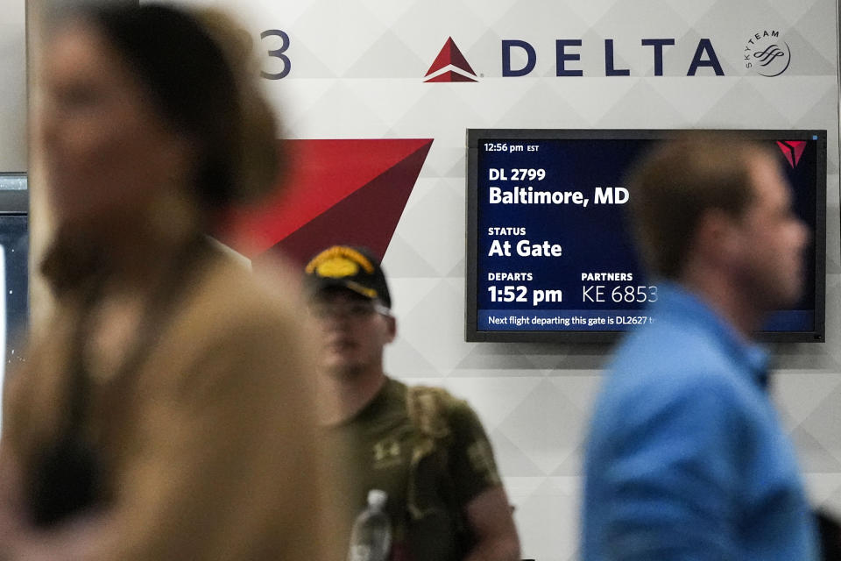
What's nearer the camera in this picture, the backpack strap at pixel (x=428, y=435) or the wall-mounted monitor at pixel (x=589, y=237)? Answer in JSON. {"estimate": "backpack strap"}
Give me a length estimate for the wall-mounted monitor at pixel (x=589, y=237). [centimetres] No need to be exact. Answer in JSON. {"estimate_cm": 101}
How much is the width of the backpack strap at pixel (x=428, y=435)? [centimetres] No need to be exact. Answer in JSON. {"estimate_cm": 7}
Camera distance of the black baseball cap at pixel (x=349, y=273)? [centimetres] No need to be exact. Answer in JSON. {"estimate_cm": 319}
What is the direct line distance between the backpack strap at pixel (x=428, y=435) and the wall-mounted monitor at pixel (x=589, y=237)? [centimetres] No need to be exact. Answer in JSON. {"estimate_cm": 133}
